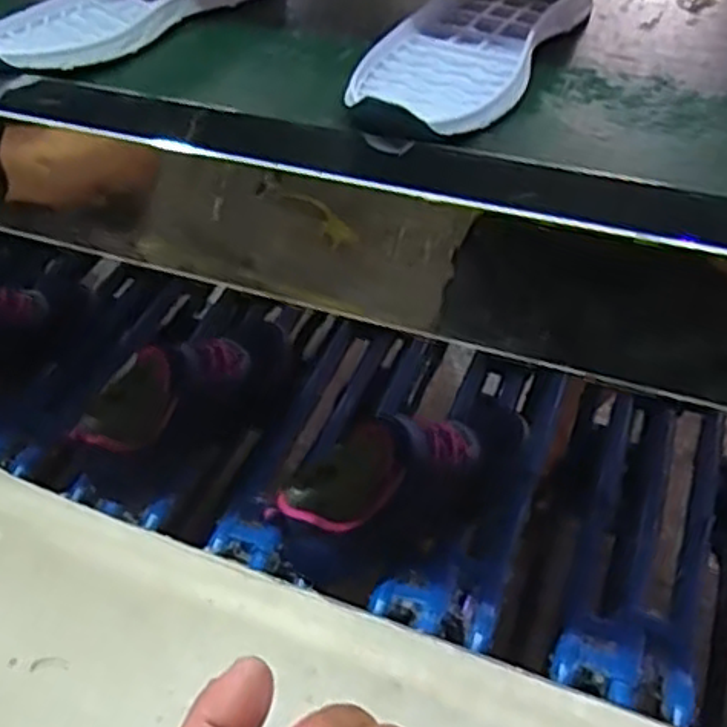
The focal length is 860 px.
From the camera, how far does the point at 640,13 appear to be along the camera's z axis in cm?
57.1

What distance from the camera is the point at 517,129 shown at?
464mm

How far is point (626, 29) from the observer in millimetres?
553

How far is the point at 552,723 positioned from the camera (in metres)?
0.538

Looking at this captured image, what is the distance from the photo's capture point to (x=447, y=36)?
0.529 meters

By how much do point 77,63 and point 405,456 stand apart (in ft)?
1.182

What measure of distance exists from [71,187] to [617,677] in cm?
71.8

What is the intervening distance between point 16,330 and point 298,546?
37.7 cm

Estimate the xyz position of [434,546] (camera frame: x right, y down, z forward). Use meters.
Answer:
(0.056, 0.146, 0.699)

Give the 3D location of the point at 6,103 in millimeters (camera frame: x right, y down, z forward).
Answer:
(-219, -159, 507)

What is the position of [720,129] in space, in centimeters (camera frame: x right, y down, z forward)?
(18.7, -12.4, 46.3)

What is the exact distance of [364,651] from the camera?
0.566 metres

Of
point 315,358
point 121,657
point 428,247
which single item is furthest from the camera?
point 428,247

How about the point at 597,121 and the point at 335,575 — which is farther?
the point at 335,575

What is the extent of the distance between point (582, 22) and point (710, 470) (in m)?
0.391

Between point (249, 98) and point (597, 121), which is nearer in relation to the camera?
point (597, 121)

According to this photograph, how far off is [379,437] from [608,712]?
232 millimetres

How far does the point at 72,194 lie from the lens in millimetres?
933

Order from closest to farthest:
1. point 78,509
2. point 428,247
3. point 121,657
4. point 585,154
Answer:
1. point 585,154
2. point 121,657
3. point 78,509
4. point 428,247

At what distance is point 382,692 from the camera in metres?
0.545

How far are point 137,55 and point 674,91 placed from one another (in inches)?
13.02

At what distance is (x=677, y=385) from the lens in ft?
1.368

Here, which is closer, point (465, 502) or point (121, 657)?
point (121, 657)
